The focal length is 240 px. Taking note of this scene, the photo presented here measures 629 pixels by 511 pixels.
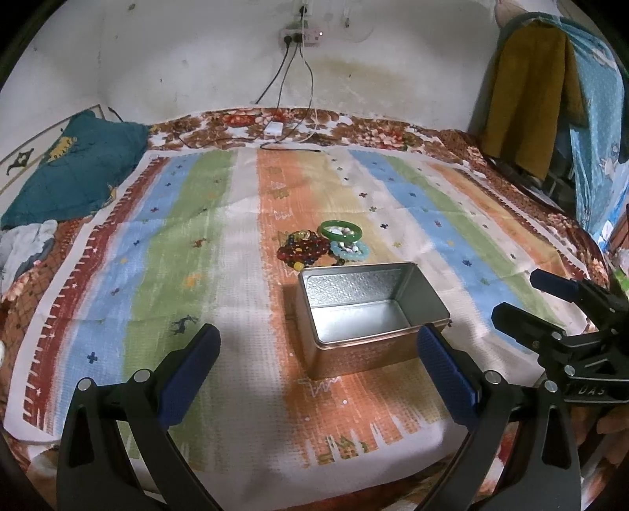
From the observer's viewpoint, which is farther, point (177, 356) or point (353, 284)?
point (353, 284)

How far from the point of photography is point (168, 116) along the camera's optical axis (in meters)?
0.809

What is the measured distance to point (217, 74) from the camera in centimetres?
75.0

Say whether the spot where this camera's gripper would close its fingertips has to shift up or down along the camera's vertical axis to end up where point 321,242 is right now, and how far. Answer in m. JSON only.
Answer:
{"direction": "up", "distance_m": 0.062}

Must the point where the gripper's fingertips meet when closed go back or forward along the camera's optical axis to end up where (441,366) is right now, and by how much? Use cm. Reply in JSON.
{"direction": "back", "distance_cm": 4.9}

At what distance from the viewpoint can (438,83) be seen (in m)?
0.928

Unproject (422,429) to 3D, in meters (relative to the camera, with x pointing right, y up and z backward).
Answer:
(0.096, -0.157, -0.169)

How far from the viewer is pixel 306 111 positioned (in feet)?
3.069

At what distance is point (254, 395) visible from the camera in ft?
0.634

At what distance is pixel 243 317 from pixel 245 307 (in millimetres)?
14

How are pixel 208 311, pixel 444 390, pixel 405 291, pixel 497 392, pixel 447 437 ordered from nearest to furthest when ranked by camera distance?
1. pixel 497 392
2. pixel 444 390
3. pixel 447 437
4. pixel 208 311
5. pixel 405 291

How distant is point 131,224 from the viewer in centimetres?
35.8

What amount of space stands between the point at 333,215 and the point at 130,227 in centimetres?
39.7

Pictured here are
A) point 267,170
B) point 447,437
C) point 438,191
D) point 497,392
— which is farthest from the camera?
point 438,191

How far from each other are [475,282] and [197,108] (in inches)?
46.89

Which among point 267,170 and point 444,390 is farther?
point 267,170

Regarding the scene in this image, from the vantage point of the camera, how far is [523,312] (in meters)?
0.099

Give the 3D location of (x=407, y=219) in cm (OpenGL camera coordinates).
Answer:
(18.2, 8.1, -46.9)

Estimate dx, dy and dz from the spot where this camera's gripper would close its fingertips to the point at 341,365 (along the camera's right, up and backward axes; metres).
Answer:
(0.022, -0.062, -0.076)

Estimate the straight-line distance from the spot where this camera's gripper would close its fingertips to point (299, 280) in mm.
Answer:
107

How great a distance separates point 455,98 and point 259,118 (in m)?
1.095

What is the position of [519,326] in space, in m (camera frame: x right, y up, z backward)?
(0.113, -0.038, -0.097)

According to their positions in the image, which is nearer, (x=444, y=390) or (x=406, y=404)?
(x=444, y=390)

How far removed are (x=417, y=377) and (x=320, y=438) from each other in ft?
0.392

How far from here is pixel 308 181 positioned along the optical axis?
554mm

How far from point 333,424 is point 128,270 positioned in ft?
1.132

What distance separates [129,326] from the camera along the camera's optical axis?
218 mm
